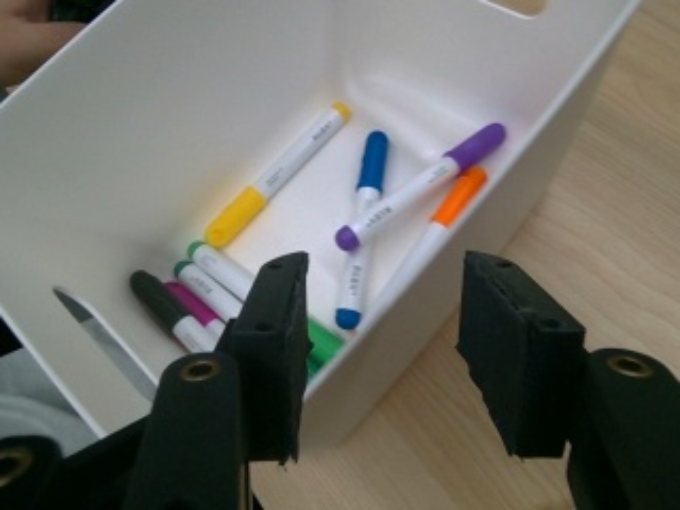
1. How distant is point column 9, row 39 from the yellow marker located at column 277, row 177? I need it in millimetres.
185 millimetres
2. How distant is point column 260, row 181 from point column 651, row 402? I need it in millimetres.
279 millimetres
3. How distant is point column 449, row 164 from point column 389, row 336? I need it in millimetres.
160 millimetres
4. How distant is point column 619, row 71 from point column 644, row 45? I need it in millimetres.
29 millimetres
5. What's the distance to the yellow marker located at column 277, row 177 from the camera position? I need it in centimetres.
31.4 centimetres
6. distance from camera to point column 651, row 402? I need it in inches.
2.4 inches
